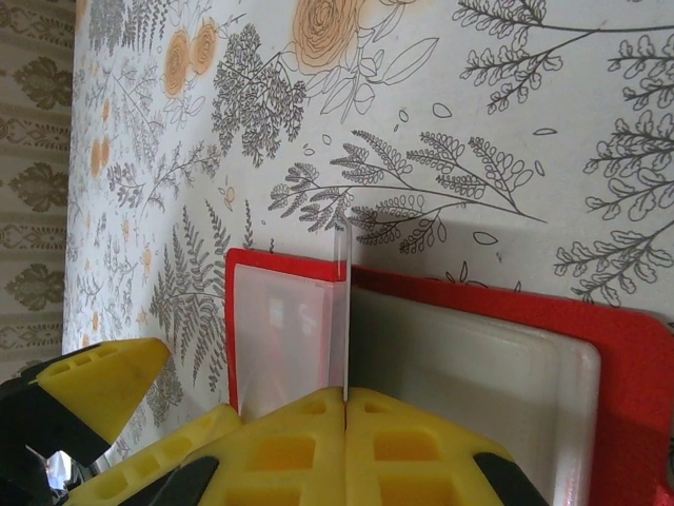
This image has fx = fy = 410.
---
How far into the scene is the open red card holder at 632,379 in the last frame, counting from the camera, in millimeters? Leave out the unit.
76
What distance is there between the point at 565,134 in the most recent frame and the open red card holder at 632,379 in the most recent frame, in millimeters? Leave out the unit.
51
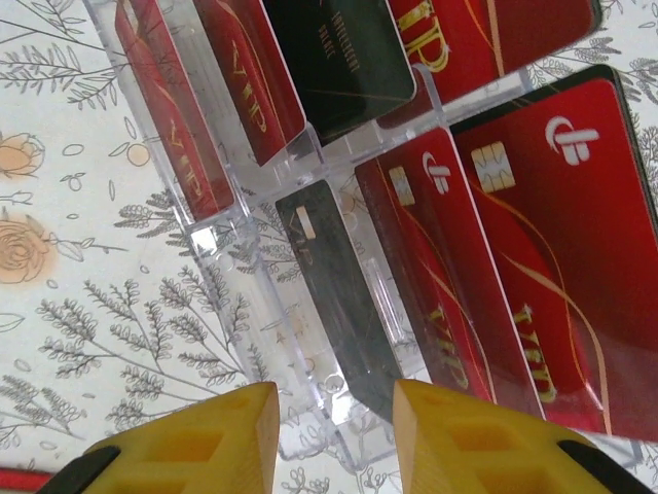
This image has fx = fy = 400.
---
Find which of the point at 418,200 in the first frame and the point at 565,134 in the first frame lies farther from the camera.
point at 418,200 in the first frame
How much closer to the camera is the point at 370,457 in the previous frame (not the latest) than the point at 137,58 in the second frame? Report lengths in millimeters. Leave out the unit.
89
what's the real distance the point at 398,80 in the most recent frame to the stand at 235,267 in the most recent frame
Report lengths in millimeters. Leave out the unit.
113
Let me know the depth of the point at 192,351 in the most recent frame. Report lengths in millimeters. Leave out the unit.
179
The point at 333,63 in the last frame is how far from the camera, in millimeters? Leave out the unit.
105
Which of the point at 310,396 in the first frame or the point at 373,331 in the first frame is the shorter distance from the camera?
point at 310,396 in the first frame
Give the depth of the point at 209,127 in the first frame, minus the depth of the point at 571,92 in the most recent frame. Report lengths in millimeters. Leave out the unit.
135
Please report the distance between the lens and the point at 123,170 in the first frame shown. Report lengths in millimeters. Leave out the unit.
336
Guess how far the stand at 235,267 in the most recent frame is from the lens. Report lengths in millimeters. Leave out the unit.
179
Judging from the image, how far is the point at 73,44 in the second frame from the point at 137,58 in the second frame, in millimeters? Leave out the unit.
34
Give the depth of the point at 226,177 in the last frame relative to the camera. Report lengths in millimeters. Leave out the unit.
125
